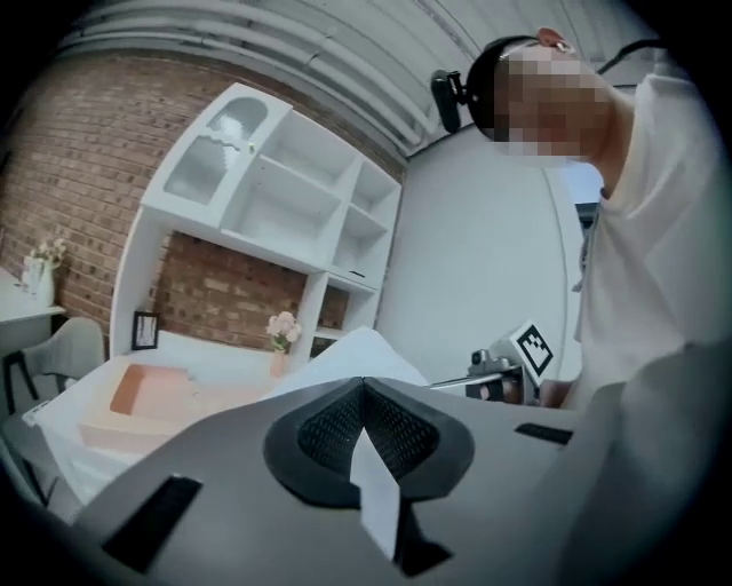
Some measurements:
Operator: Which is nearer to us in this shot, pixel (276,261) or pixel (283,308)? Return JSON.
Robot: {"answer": "pixel (276,261)"}
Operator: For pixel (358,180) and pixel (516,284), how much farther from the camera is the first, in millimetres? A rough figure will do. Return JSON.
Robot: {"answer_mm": 298}
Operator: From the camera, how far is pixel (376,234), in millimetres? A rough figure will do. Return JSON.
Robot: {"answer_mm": 934}
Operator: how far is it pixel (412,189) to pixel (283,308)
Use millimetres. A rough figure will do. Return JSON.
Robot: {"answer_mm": 1375}
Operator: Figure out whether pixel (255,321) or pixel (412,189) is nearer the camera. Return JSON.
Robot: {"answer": "pixel (255,321)"}
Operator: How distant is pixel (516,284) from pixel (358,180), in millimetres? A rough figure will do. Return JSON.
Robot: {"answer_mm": 997}
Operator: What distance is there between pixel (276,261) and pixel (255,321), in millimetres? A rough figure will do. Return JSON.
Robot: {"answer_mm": 324}
